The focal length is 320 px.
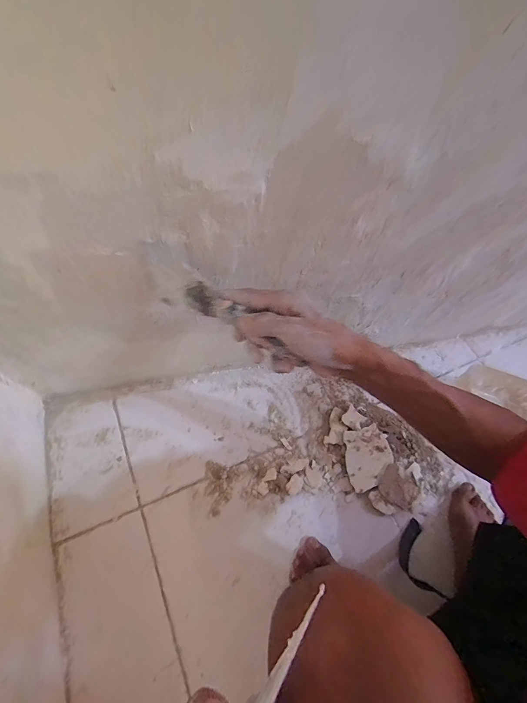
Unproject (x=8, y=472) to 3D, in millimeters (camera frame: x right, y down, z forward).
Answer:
(-340, 161, 432)

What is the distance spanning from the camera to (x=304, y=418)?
0.643m

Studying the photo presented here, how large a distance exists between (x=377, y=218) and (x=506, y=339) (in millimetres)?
637

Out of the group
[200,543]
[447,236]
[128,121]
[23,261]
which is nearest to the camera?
[128,121]

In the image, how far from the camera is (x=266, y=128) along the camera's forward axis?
251mm

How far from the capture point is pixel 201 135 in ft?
0.802

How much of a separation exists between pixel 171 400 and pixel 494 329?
78.3cm

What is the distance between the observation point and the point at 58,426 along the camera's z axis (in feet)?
1.874

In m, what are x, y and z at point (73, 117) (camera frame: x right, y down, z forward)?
(-0.127, -0.156, 0.217)

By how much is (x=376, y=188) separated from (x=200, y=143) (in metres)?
0.180

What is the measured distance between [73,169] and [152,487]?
1.582 feet

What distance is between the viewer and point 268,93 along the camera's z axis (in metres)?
0.229

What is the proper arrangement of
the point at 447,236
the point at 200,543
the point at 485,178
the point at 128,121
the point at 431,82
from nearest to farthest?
the point at 128,121 < the point at 431,82 < the point at 485,178 < the point at 447,236 < the point at 200,543

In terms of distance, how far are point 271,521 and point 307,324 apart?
409 mm

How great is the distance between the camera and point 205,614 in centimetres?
48.5

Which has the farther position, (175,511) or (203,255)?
(175,511)

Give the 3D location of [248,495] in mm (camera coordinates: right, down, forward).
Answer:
(-27, 253, 568)

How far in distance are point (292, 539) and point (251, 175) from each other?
0.544 meters

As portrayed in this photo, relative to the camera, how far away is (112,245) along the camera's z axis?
0.316 metres

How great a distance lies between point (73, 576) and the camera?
48.2cm

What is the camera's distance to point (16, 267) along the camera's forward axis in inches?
12.33

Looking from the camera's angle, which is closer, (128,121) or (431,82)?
(128,121)

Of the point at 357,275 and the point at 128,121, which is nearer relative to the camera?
the point at 128,121
